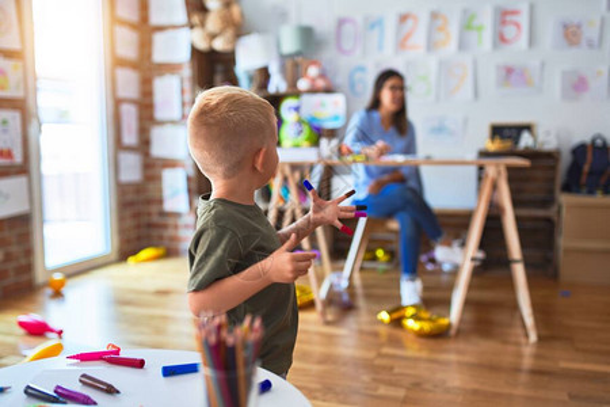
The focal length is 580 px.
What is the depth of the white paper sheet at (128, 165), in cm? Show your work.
Opposite edges: (129, 151), (129, 183)
Physical span across the line of sight ≈ 22.1 cm
Span in pixels = 183 - 151 = 32 px
Distance = focal length × physical span / span in pixels = 580 × 22.1 / 32 = 400.6 cm
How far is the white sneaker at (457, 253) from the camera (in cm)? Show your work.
Opposite edges: (433, 253), (484, 253)
Physical span across the line of sight ≈ 29.2 cm
Span in pixels = 484 - 433 = 51 px
Distance = focal length × physical span / span in pixels = 580 × 29.2 / 51 = 332.1 cm
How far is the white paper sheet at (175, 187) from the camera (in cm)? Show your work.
Opposite edges: (173, 167), (176, 213)
Physical span across the line of sight ≈ 32.2 cm
Span in pixels = √((176 - 173)² + (213 - 167)²) = 46 px
Distance = focal length × physical span / span in pixels = 580 × 32.2 / 46 = 406.0 cm
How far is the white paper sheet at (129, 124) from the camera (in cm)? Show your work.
Opposite edges: (128, 102), (130, 146)
Physical span across the line of sight ≈ 29.8 cm
Span in pixels = √((130 - 128)² + (146 - 102)²) = 44 px
Distance = focal length × physical span / span in pixels = 580 × 29.8 / 44 = 392.8 cm
